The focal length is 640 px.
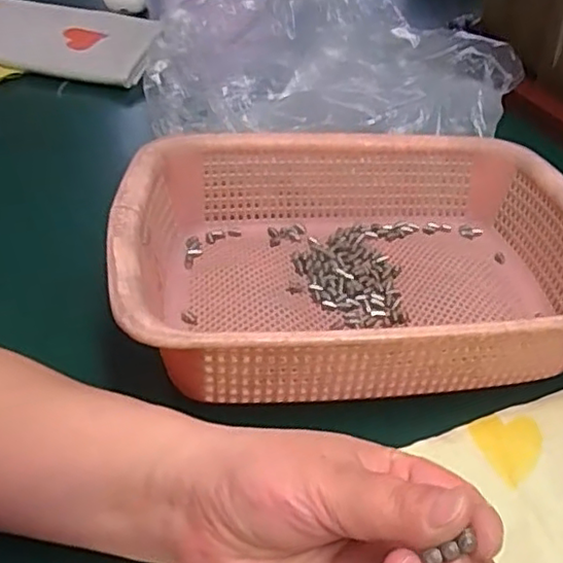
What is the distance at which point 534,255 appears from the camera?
44.4 centimetres

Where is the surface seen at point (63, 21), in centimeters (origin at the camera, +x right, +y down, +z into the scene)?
(-24.7, -30.1, 76.7)

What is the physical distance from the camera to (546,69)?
716 mm

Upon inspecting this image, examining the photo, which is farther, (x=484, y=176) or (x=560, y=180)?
(x=484, y=176)

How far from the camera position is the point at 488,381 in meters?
0.356

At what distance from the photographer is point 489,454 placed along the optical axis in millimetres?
333

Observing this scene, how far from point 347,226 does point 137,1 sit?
0.571 meters

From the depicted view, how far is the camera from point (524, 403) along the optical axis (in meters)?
0.358

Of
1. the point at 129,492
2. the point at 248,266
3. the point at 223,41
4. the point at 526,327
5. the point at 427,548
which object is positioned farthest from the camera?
the point at 223,41

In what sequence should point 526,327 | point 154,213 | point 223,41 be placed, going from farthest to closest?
point 223,41 → point 154,213 → point 526,327

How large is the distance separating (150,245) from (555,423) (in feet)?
0.845

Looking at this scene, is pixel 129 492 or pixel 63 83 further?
pixel 63 83

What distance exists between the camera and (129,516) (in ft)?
0.831

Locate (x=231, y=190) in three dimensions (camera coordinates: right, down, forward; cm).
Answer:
(-3.5, -6.7, 47.6)

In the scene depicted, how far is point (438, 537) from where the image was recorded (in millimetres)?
197

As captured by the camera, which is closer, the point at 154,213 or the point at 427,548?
the point at 427,548

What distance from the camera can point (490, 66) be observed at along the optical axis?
0.533 m

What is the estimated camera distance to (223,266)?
1.501 feet

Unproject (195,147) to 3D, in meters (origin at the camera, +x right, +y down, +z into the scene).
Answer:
(-0.058, -0.093, 0.453)

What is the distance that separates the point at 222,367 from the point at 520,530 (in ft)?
0.547

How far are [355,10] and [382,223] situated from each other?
0.314 meters

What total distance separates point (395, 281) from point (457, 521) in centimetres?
26.6

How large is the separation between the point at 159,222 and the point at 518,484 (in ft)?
0.862
